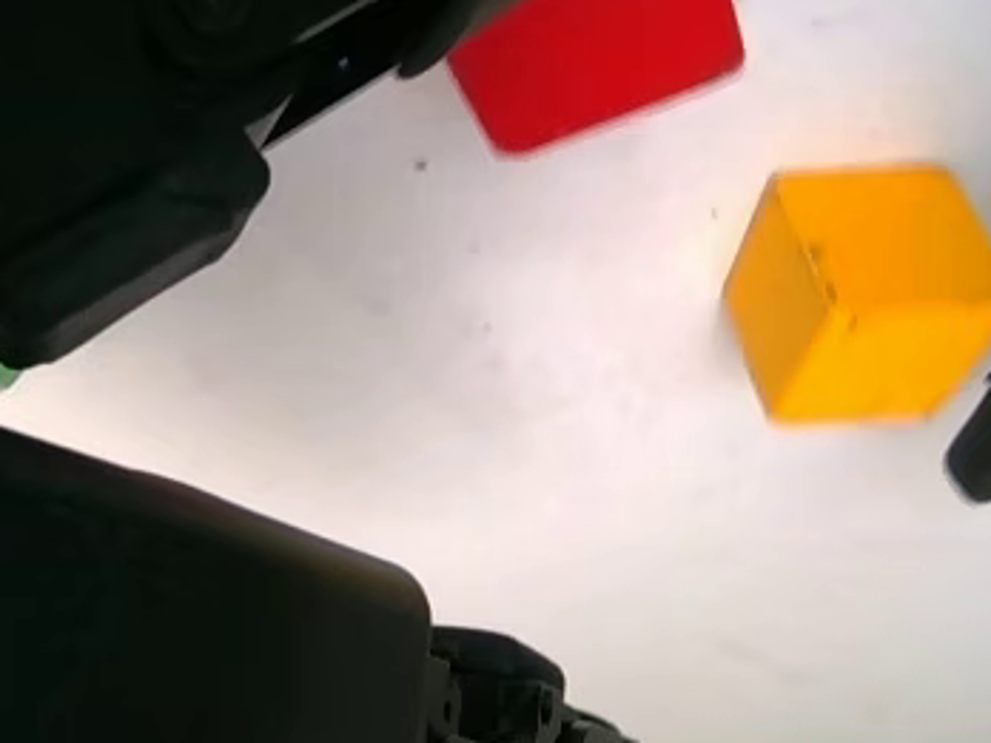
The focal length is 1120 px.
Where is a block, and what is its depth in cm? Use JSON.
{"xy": [869, 297], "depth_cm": 26.0}
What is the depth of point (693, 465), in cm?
41.4
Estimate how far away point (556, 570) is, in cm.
47.5
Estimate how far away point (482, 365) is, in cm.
35.3
